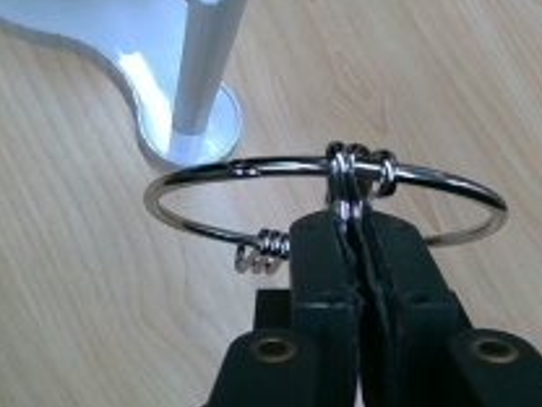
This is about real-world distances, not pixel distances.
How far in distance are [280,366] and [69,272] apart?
258mm

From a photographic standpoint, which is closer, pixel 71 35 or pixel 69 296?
pixel 69 296

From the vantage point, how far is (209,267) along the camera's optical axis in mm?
319

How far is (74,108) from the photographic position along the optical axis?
0.323m

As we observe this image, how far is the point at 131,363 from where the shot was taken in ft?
0.981

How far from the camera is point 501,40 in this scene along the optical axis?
0.400 meters

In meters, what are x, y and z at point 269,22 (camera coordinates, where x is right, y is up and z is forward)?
(0.000, 0.114, 0.362)

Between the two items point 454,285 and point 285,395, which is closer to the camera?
point 285,395

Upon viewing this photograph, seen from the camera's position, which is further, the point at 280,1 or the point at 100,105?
the point at 280,1

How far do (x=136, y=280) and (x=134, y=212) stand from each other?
0.038 meters

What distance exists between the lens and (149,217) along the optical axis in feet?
1.043

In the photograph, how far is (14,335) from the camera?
290mm

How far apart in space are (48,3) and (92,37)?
0.030 m

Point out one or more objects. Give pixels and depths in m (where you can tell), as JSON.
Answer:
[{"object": "post", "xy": [212, 27], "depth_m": 0.211}, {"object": "ring", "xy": [243, 173]}]

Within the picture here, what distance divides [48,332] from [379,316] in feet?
0.827

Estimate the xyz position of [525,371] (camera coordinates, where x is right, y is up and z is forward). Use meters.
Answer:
(0.031, -0.020, 0.066)

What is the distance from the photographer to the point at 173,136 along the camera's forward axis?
0.318m

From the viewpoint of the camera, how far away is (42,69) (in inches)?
12.77
